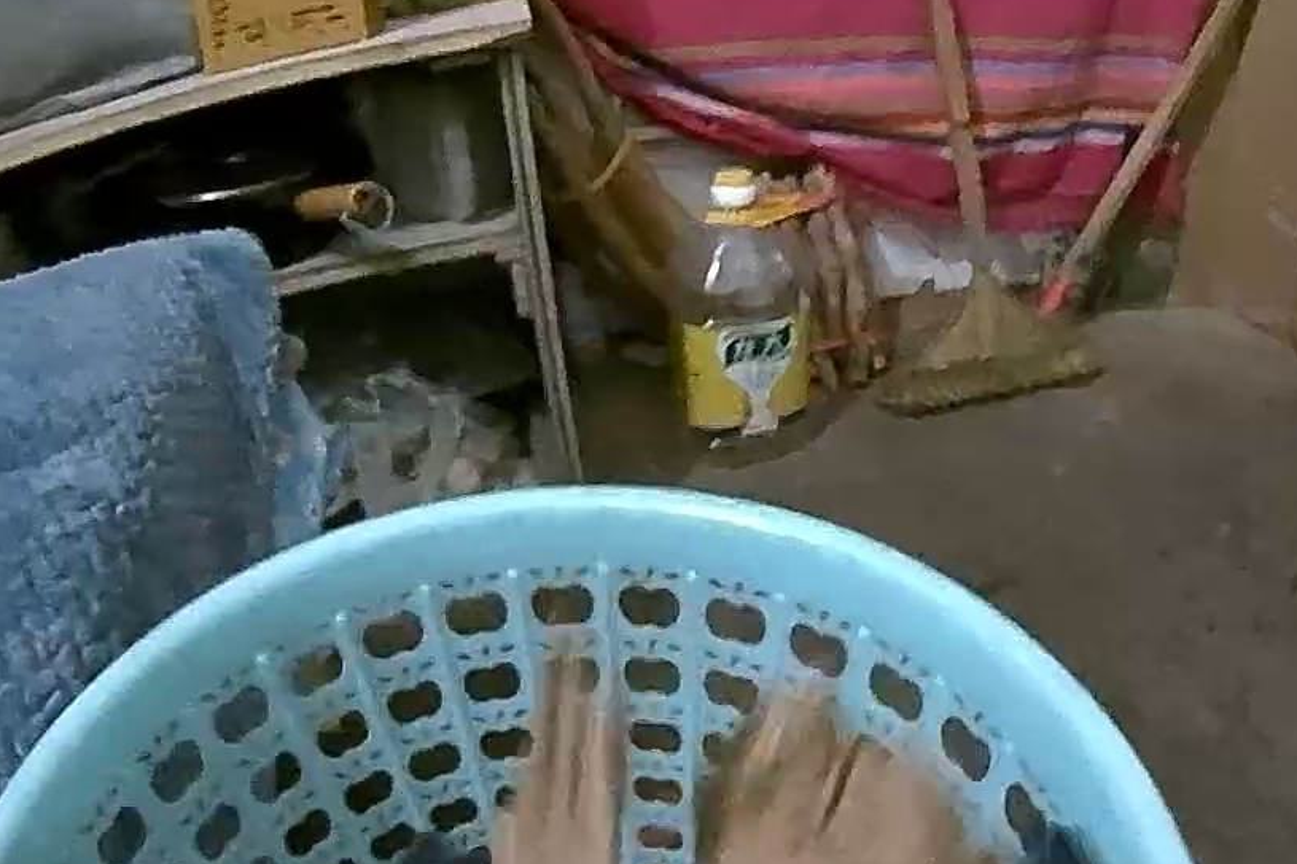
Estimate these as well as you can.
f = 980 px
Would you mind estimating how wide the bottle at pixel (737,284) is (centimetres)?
14.7 centimetres
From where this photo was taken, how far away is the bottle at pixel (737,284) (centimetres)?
105.5 centimetres
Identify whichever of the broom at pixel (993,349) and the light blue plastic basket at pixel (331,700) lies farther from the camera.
The broom
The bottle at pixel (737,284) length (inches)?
12.1 inches
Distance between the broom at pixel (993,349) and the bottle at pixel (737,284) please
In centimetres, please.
40.2 centimetres
